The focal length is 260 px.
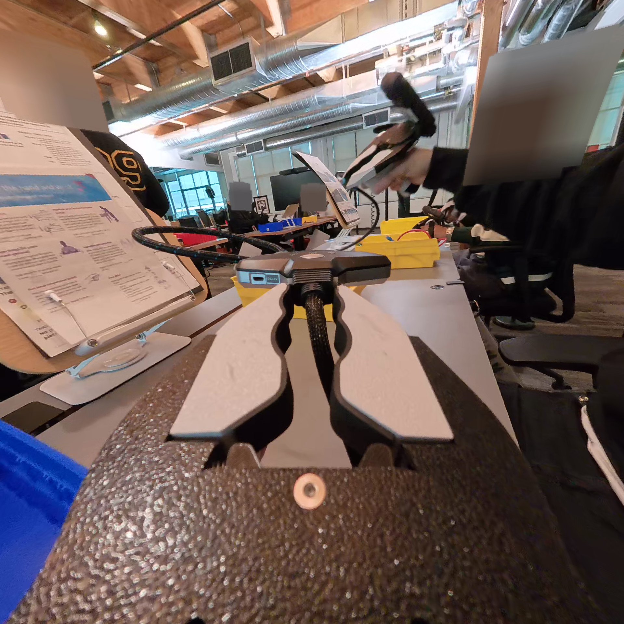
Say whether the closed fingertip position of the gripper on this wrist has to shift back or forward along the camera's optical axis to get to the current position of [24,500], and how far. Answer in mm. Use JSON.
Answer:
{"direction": "forward", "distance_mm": 122}

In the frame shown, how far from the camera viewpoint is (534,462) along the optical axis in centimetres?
29.5

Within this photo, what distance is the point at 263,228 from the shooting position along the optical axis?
3.65 m

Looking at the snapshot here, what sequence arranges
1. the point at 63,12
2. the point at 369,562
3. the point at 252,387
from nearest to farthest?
the point at 369,562
the point at 252,387
the point at 63,12

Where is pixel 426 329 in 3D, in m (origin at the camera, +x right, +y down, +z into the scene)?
(0.222, 0.034, 0.508)

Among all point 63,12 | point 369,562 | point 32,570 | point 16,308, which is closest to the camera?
point 369,562

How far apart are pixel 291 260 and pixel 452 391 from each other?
0.11 metres

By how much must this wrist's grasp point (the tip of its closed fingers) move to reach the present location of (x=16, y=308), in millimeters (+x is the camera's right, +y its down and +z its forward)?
(-378, 6, 192)

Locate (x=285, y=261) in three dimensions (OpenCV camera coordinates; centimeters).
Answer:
(-1.6, -3.1, 15.9)

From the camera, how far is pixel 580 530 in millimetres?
231

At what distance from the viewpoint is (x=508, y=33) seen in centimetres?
284.8

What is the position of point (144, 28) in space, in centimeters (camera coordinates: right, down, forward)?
(-195.4, -331.1, 305.4)

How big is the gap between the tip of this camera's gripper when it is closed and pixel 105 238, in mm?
496

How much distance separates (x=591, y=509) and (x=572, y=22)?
5823 millimetres

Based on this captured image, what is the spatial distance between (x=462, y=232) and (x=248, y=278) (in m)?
1.26

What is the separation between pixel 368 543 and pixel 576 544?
32.4 cm

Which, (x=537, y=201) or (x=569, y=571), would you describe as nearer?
(x=569, y=571)

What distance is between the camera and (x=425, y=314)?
573 millimetres

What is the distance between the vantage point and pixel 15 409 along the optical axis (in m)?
0.43

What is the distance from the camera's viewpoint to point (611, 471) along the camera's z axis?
26.3cm

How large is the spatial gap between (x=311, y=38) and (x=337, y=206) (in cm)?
309.8

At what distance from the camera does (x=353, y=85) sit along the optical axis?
15.870 ft

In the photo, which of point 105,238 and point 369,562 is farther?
point 105,238

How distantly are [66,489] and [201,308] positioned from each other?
64.0 centimetres

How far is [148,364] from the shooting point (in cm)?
50.2

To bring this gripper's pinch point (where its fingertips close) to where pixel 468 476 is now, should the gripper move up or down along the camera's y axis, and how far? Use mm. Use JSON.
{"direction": "down", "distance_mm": 45}

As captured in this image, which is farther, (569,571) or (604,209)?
(604,209)
